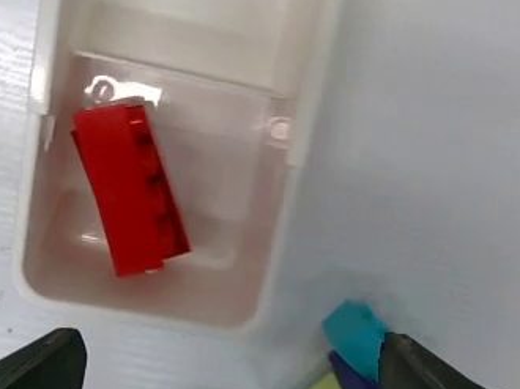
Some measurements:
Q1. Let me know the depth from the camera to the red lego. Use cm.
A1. It's about 23.1 centimetres away.

